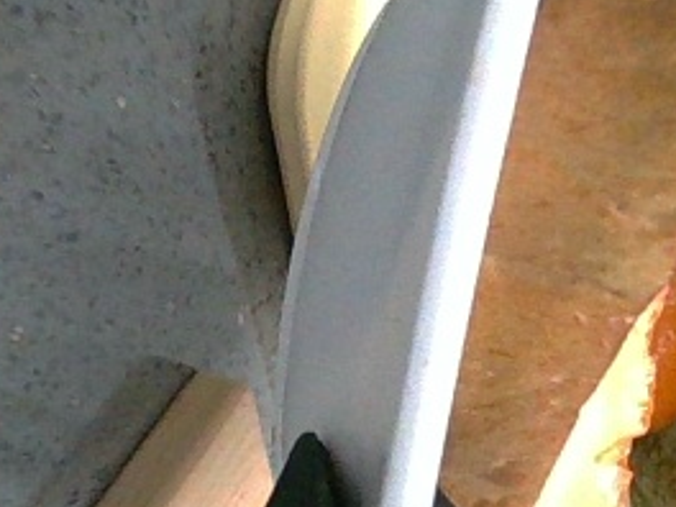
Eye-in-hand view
The spot at pixel (180, 78) lies at roughly 220 millimetres from the camera.
The estimated depth of the spot at pixel (221, 180) from the camera is 243 millimetres.
The photo places the spot at pixel (541, 101) at a depth of 81 millimetres.
The photo places the spot at pixel (323, 362) at a depth of 94 millimetres.
The distance between the lens and the spot at pixel (152, 88) is 211 millimetres.
In this image, the depth of the spot at pixel (49, 241) is roughly 187 millimetres.
The spot at pixel (67, 423) appears at a camera distance of 200 millimetres.
